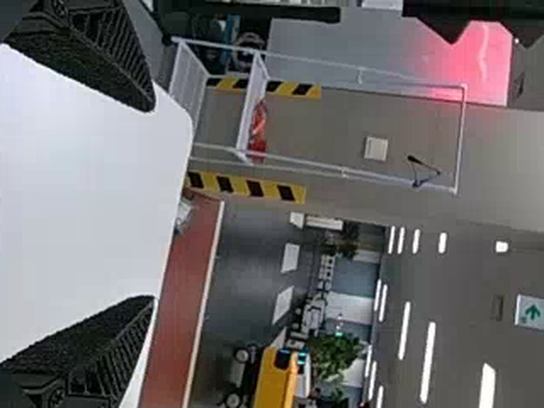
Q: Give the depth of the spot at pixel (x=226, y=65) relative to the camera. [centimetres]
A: 235.3 cm.
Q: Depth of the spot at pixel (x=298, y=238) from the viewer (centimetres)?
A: 793.2 cm.
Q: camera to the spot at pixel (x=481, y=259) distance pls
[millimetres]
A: 4172 mm.
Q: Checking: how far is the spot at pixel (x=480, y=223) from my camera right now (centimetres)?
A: 193.9 cm.
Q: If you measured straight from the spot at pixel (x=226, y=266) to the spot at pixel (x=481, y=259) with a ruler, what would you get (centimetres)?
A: 297.8 cm.
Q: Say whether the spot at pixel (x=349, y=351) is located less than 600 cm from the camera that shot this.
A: Nope.
